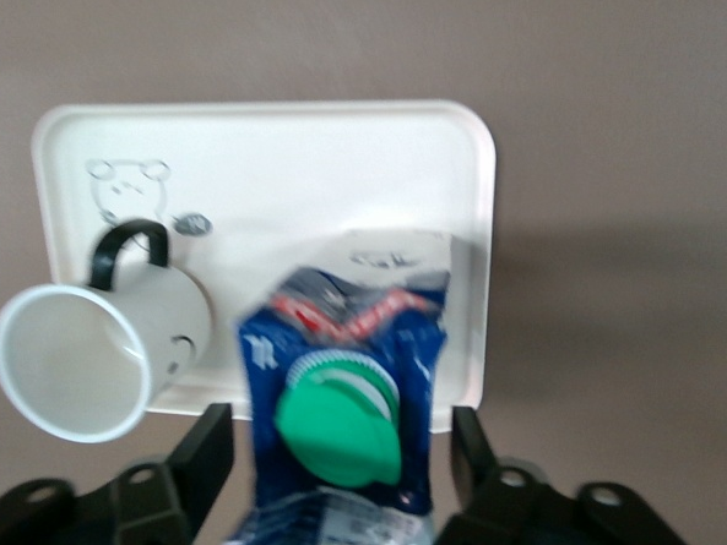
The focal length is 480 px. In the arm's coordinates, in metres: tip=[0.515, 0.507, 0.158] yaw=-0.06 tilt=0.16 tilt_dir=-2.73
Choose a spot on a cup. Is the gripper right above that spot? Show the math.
Cup: pixel (80, 363)
Spot straight below the gripper: (345, 426)
Error right in the image ≈ -0.205 m
Error up in the image ≈ -0.038 m (measured in the arm's xy plane; from this camera angle, the point appears above the landing spot)
Image right, in the arm's axes = (cos(yaw), sin(yaw)) = (cos(-0.06), sin(-0.06)) = (0.998, -0.060)
Image up, in the arm's axes = (-sin(yaw), cos(yaw)) = (0.060, 0.998)
Move = error right × image right + error up × image up = -0.205 × (0.998, -0.060) + (-0.038) × (0.060, 0.998) = (-0.207, -0.026) m
Goal = tip + move = (0.515, 0.507) + (-0.207, -0.026) = (0.308, 0.481) m
Length of the move = √((-0.207)² + (-0.026)²) = 0.209 m
Lined up (within 0.02 m)? 0.209 ≥ 0.02, so no
